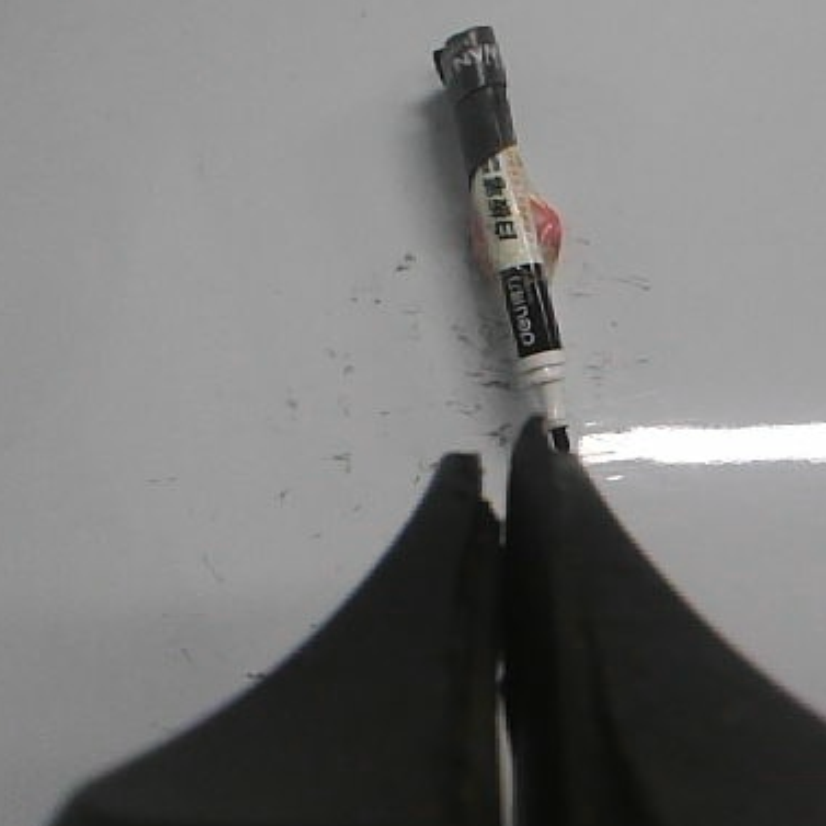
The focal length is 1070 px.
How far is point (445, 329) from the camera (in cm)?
35.0
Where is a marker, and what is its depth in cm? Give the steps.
Pixel: (472, 60)
Endpoints: (453, 36), (562, 374)
Size in the image = sqrt((562 - 453)**2 + (374 - 36)**2) = 355 px
Actual size ~ 11.2 cm
Depth = focal length * actual size / size in the image = 1070 * 11.2 / 355 = 33.8 cm
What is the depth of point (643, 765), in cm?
6.4
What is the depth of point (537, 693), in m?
0.090
